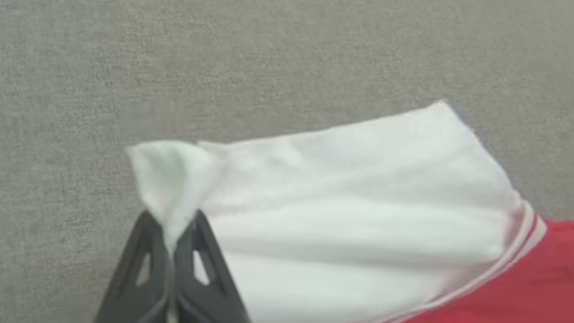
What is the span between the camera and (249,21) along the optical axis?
32.2cm

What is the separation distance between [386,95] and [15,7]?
9.11 inches

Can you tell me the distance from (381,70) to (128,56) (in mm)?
171

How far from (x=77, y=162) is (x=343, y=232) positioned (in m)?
0.138

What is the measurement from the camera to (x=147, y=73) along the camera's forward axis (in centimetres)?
26.1

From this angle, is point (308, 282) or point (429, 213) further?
point (429, 213)

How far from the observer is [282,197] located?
0.426 ft

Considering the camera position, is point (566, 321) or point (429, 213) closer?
point (429, 213)

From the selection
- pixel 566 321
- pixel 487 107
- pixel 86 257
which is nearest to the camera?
pixel 86 257

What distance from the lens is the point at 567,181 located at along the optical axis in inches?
15.01

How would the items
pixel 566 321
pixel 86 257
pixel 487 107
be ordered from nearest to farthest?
pixel 86 257
pixel 566 321
pixel 487 107

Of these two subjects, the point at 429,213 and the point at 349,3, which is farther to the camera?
the point at 349,3

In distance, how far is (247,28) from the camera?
0.318 m

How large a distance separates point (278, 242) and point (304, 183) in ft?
0.058

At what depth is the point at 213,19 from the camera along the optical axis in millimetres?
308

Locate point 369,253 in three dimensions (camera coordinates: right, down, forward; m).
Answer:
(0.022, 0.025, 0.142)

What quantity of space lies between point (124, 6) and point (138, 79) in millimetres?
57

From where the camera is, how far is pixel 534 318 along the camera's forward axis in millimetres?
298

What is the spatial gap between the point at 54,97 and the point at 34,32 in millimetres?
45

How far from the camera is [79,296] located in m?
0.188

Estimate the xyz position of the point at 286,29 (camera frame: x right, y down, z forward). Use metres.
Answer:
(-0.002, -0.086, 0.333)

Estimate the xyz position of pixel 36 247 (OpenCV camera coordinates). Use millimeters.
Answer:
(-104, 36, 188)

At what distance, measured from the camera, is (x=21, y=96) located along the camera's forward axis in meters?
0.219
